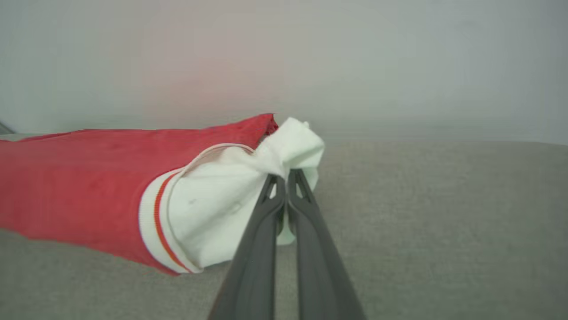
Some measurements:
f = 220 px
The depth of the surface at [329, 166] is 24.3 cm.
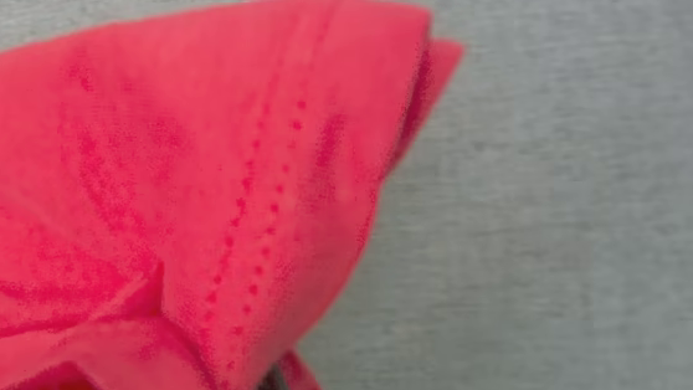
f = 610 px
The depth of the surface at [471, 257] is 15.6 cm.
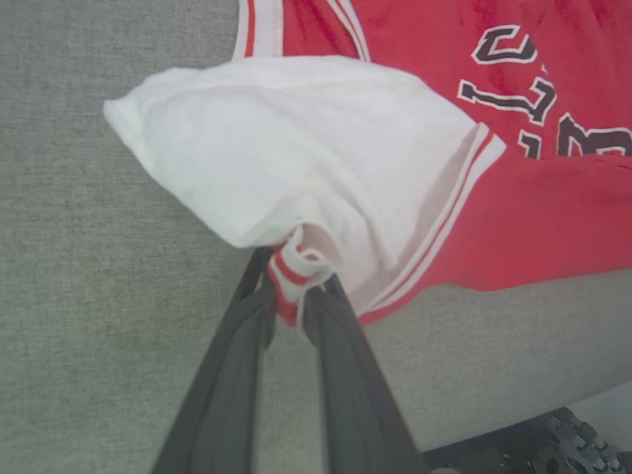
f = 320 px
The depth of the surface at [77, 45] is 13.0 cm.
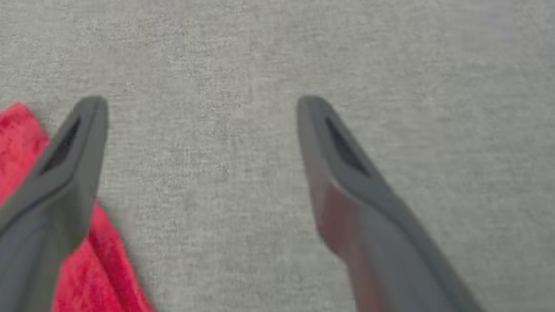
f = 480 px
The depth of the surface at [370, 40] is 24.9 cm.
